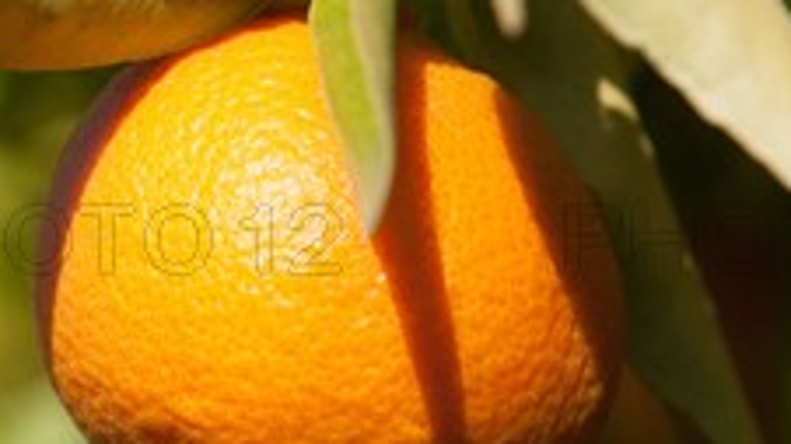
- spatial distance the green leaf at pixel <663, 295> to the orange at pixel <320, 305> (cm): 4.4
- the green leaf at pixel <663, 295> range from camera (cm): 46.0
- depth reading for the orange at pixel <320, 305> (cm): 44.5
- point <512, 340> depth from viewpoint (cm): 44.7
